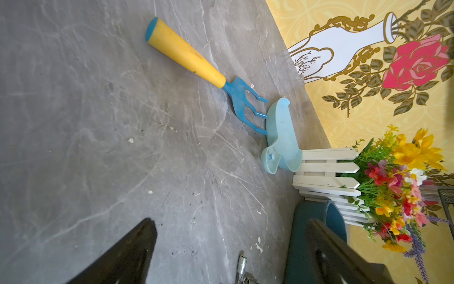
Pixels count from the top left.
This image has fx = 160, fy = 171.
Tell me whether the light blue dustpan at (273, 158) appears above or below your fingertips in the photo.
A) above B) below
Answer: A
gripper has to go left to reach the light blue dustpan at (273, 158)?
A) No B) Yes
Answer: A
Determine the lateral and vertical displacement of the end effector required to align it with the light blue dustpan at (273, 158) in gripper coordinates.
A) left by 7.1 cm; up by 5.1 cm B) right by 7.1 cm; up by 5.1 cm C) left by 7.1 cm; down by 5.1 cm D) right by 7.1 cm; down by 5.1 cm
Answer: D
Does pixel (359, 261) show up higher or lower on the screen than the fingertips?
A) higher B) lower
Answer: B
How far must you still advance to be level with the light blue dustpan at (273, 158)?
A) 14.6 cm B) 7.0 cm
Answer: A
